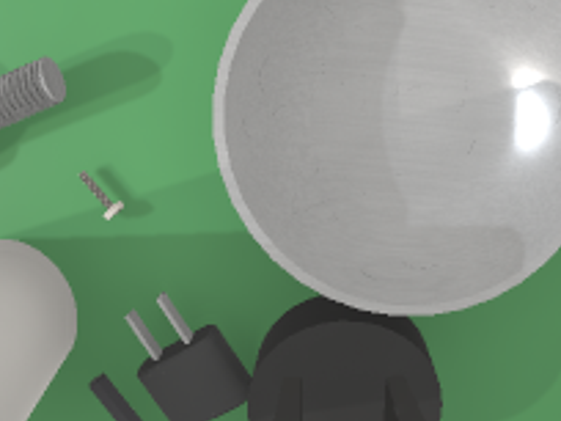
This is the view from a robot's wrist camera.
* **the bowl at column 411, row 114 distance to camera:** 18.1 cm
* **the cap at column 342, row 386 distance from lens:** 17.7 cm
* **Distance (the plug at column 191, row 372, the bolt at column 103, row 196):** 6.2 cm
